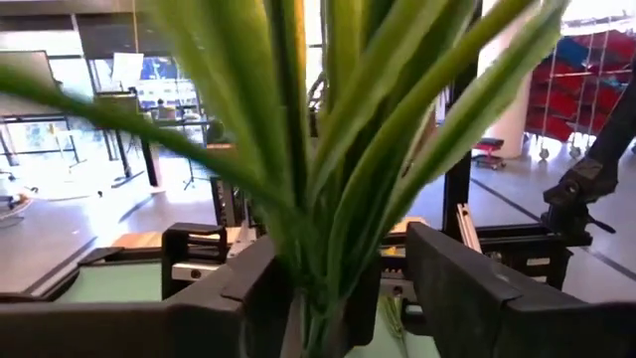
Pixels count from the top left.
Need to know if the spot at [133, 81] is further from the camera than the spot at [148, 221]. yes
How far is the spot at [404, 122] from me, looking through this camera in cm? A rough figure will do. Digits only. 7
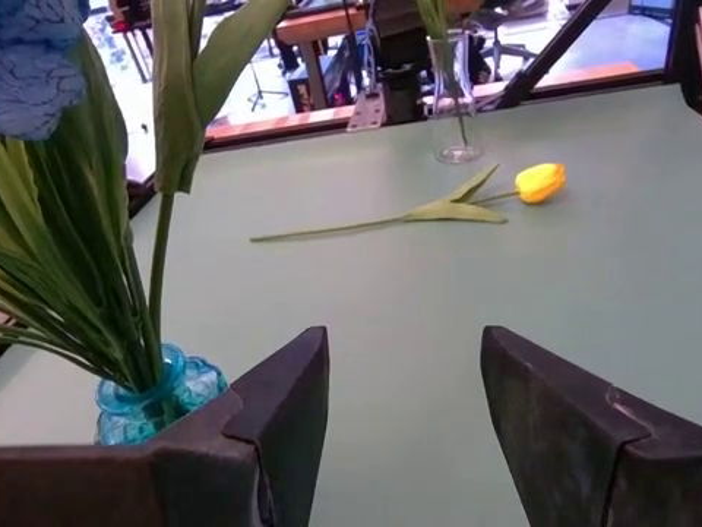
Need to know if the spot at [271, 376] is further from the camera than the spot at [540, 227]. no
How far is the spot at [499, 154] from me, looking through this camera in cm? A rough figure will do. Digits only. 56
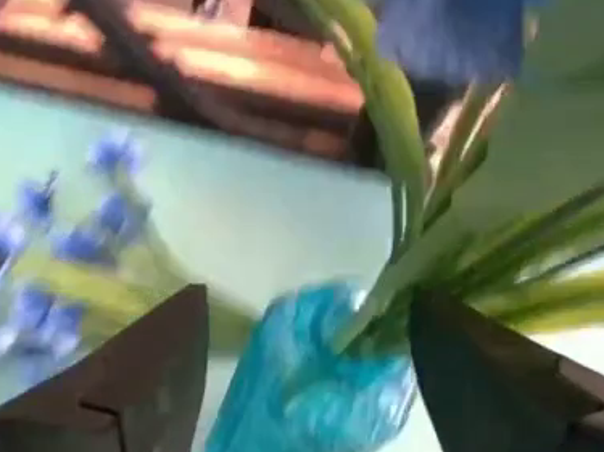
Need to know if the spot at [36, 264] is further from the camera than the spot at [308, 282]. no
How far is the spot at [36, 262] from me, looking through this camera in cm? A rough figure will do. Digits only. 23
